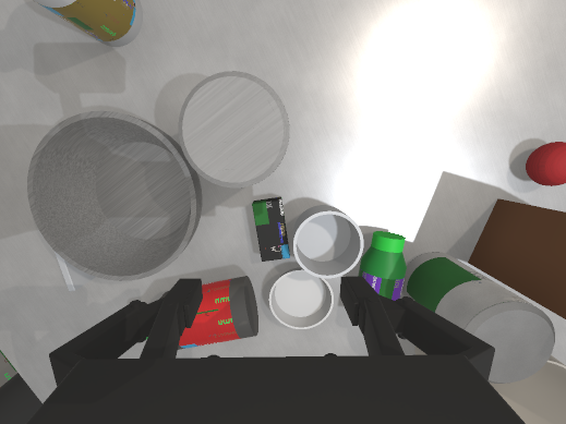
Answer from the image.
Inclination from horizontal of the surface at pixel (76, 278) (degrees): 89 degrees
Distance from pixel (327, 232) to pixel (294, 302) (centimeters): 8.7 cm
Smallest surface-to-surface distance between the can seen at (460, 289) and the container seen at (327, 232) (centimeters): 6.3 cm
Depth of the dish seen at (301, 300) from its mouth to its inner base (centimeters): 1.6 cm
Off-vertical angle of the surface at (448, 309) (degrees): 0 degrees
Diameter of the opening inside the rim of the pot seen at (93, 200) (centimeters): 13.4 cm
